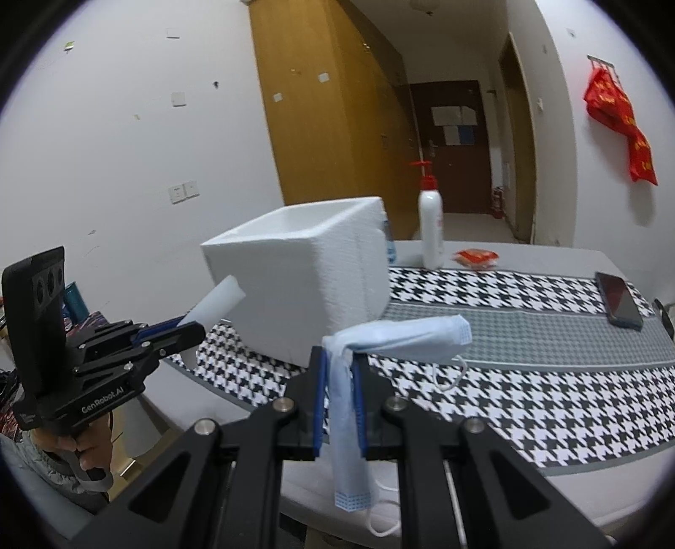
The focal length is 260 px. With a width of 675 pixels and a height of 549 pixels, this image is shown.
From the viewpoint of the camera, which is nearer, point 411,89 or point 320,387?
point 320,387

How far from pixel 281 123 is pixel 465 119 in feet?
9.339

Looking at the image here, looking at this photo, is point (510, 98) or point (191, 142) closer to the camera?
point (191, 142)

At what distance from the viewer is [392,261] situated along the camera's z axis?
0.529m

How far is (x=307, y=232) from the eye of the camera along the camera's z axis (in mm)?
212

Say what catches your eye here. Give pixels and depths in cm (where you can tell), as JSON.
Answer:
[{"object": "small red packet", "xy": [476, 257], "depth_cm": 43.1}, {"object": "dark phone", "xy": [620, 302]}, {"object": "light blue face mask", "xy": [404, 338], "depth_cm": 11.3}, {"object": "foam box", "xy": [304, 270], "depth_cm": 22.3}]

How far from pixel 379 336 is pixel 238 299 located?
0.138 metres

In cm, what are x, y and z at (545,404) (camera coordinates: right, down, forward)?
(20.5, 11.5, 17.4)

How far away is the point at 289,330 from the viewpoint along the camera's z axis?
10.79 inches

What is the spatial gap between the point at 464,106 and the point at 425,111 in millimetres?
604

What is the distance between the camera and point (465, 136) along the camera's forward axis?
9.523ft

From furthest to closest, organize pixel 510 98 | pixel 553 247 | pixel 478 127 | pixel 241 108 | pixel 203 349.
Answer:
pixel 478 127, pixel 510 98, pixel 241 108, pixel 553 247, pixel 203 349

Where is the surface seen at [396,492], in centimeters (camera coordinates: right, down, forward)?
(4.6, 16.0, 15.1)

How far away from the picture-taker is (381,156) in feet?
6.037

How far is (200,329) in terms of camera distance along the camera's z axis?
0.574 ft

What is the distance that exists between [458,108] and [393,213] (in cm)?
231.7

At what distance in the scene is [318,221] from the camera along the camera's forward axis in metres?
0.376

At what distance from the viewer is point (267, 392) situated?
275mm
